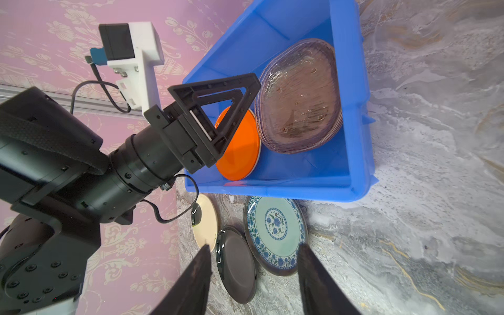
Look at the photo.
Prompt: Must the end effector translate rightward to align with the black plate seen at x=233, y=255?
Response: no

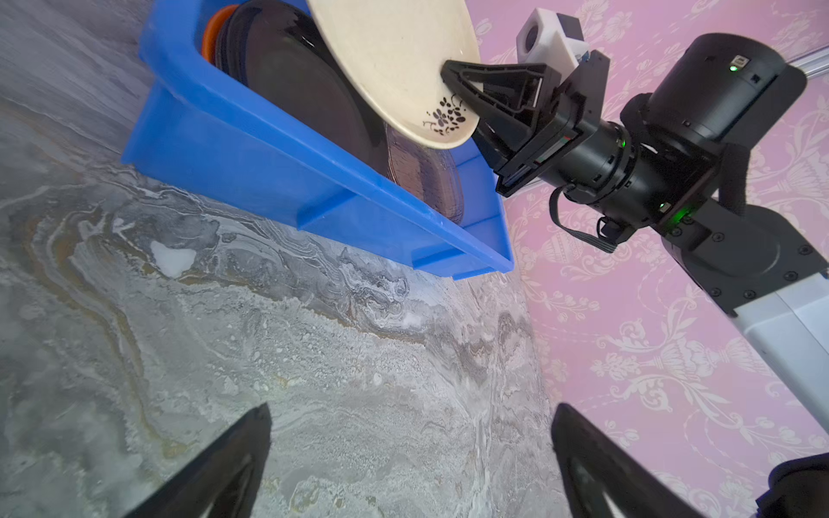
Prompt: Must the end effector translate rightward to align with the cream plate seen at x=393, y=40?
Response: no

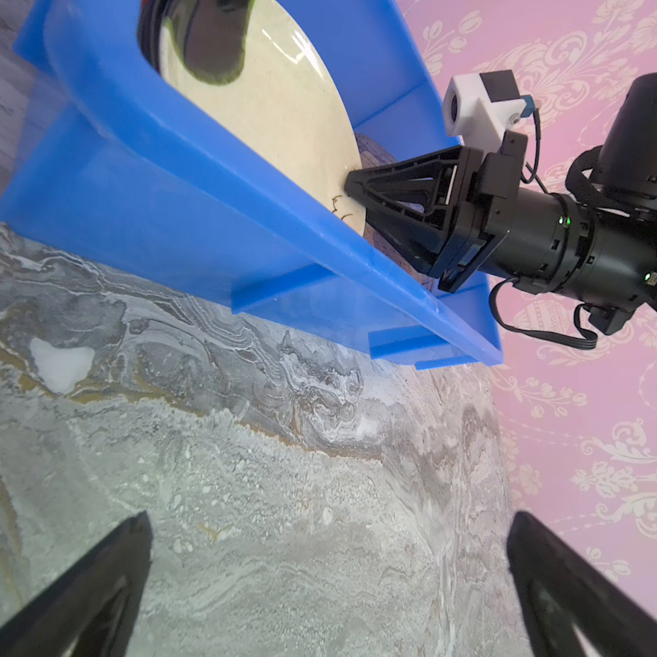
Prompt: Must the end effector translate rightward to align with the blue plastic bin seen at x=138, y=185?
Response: no

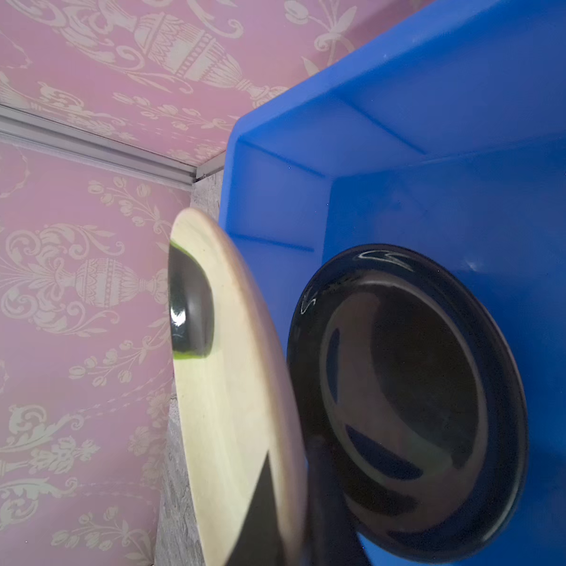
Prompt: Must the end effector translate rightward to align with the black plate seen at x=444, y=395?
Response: yes

